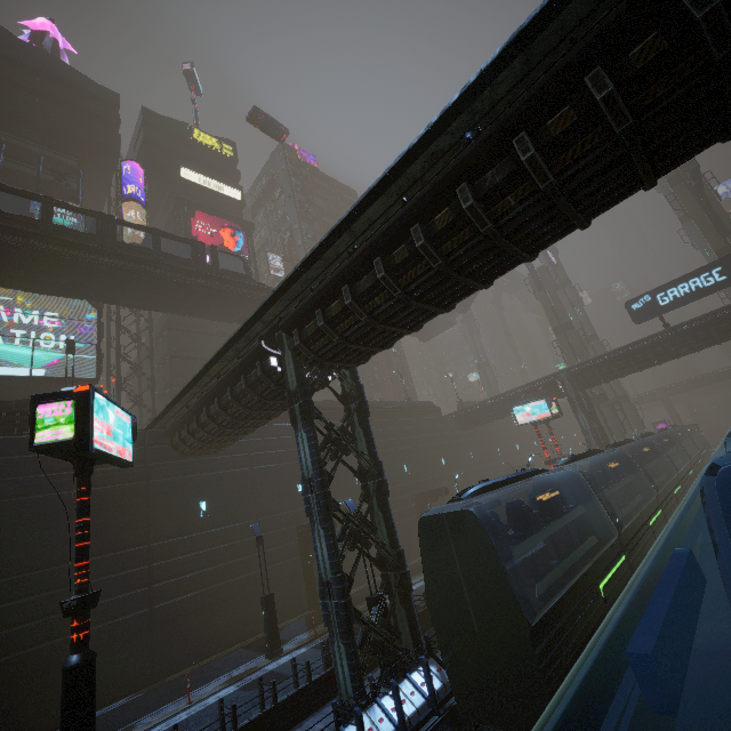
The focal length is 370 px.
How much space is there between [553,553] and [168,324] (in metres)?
36.4

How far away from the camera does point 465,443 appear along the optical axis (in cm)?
4166

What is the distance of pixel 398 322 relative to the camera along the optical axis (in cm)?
1104

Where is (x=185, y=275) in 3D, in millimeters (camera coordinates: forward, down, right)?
(27125, -6654, -13351)

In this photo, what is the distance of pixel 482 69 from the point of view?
652 cm

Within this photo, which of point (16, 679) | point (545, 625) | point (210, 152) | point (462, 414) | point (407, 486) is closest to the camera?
point (545, 625)

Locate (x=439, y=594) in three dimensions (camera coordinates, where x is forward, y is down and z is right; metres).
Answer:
(9.66, 6.05, 1.95)

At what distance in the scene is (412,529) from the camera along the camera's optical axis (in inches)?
1233

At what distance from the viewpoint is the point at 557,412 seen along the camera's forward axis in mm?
28141

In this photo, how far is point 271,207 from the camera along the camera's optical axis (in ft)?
198

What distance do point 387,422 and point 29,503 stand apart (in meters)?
24.9

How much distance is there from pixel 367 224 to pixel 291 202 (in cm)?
5185

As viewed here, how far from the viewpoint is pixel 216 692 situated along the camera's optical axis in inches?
558

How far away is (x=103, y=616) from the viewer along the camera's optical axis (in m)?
16.5

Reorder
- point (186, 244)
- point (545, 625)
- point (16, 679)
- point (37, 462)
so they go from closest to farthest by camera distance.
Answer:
1. point (545, 625)
2. point (16, 679)
3. point (37, 462)
4. point (186, 244)

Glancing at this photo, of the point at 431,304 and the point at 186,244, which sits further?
the point at 186,244

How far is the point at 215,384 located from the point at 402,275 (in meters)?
10.7

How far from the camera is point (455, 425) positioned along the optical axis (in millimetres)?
41656

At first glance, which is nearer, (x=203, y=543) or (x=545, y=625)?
(x=545, y=625)

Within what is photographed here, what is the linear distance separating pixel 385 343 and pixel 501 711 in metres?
9.84

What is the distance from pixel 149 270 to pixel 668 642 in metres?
30.0

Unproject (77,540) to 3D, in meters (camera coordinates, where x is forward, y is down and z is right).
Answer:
(8.11, 3.89, -6.40)

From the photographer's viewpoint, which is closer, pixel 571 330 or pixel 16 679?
pixel 16 679
